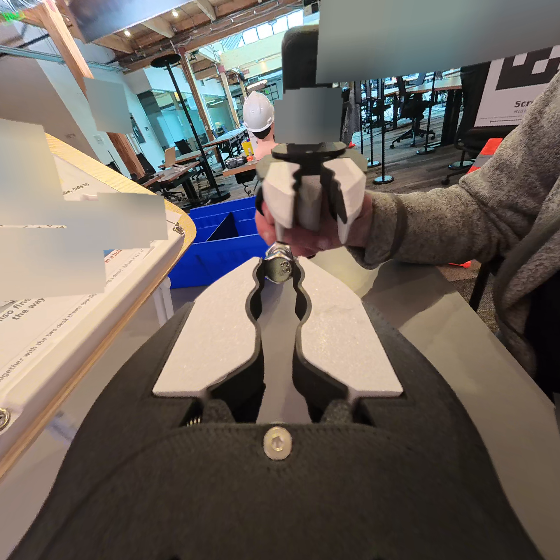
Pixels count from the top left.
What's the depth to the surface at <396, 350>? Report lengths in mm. 74
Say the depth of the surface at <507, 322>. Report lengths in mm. 274
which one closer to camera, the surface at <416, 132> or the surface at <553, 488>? surface at <553, 488>
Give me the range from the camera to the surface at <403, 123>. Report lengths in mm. 4971
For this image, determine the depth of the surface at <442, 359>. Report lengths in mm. 253
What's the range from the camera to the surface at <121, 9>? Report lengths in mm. 3094
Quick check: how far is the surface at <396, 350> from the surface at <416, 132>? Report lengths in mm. 5279
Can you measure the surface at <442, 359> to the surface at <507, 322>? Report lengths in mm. 99
